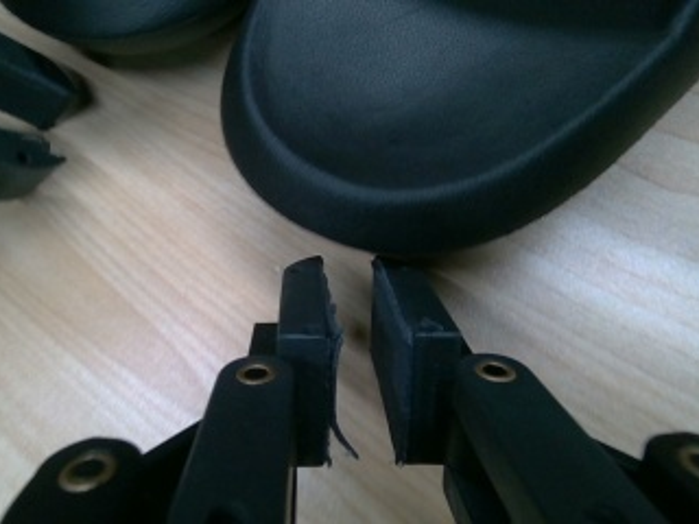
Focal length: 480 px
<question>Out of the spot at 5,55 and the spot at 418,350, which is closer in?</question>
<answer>the spot at 418,350</answer>
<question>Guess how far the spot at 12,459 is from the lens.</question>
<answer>approximately 11.6 cm</answer>
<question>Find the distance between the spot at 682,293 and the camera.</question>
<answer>approximately 11.4 cm</answer>
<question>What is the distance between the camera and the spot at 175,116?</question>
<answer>approximately 14.0 cm</answer>
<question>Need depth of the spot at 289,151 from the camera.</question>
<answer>approximately 10.4 cm</answer>
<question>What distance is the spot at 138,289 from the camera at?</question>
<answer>approximately 12.6 cm</answer>
